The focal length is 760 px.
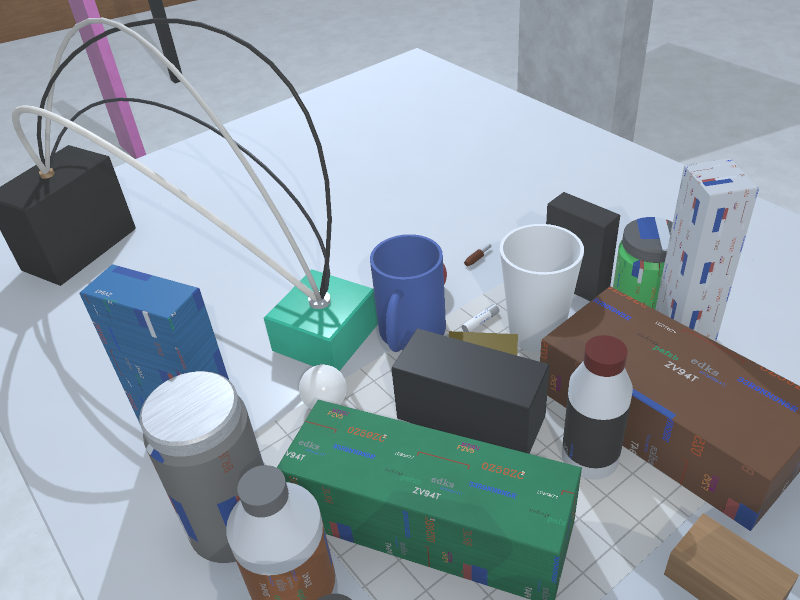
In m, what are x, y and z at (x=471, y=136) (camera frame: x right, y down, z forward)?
(0.099, -0.227, 1.048)

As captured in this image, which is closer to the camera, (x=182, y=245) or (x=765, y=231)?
(x=765, y=231)

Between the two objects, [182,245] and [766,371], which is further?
[182,245]

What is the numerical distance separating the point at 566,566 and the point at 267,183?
0.633 meters

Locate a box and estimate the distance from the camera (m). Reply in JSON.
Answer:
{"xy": [691, 405], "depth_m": 0.581}

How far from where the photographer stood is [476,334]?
27.70 inches

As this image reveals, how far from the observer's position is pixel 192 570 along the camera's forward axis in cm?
57.9

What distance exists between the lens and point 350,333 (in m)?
0.722

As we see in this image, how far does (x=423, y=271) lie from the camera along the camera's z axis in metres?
0.753

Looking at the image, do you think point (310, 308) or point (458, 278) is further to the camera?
point (458, 278)

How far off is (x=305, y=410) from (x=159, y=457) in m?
0.205

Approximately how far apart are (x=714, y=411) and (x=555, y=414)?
138mm

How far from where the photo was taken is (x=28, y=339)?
79.5 cm

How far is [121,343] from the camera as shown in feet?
1.912

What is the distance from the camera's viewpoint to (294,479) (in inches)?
21.85

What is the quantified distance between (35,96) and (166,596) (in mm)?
2643

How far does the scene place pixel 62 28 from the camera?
3.232m

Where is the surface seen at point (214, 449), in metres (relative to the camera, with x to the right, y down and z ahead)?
(-0.123, 0.099, 0.500)
